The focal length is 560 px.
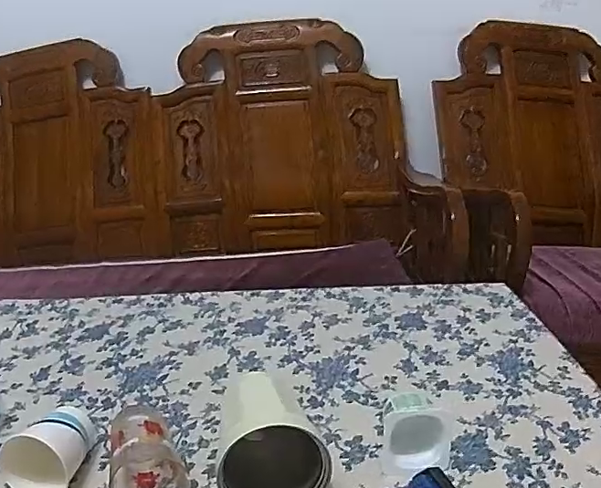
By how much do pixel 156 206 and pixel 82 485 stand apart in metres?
1.185

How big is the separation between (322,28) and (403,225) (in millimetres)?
595

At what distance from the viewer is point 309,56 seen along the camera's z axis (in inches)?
60.98

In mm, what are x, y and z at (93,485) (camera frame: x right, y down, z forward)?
(-183, 220, 451)

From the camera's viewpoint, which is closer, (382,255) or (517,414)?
(517,414)

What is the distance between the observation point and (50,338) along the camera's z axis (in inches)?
30.33

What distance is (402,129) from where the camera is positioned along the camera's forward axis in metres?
1.562

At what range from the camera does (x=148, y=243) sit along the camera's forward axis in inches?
61.72

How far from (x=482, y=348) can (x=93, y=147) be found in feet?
4.192

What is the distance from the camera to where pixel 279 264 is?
143.7 cm

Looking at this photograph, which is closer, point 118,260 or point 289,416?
point 289,416

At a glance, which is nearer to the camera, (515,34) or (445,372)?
(445,372)

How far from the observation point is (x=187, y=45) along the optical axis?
156.7cm

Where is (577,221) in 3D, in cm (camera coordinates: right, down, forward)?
(83.8, -9.1, 154.5)

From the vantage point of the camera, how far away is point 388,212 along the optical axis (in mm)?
1563

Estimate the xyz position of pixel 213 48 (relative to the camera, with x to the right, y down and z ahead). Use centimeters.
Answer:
(-22.8, -56.7, 154.5)

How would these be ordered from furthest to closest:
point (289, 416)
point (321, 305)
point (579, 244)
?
point (579, 244)
point (321, 305)
point (289, 416)

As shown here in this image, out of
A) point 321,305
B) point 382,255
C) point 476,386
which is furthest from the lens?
point 382,255

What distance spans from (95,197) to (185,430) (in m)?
1.185

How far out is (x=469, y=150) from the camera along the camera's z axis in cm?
157.0

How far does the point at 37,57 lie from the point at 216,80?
56.7cm

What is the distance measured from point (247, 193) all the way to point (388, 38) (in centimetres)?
62.2

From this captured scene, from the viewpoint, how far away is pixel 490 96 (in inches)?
61.26
